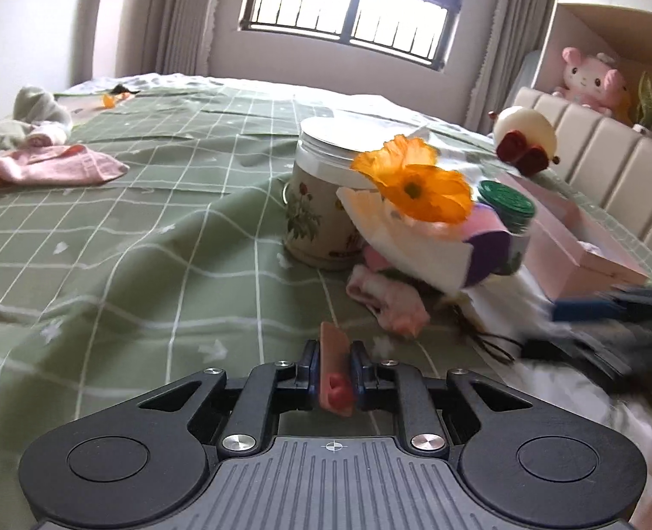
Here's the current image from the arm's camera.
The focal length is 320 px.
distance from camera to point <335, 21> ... 165.2 cm
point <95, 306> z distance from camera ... 13.7 cm
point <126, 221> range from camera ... 22.5 cm
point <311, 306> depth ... 20.4 cm
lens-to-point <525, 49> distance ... 146.3 cm
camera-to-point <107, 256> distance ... 18.8 cm
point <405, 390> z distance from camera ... 8.2 cm
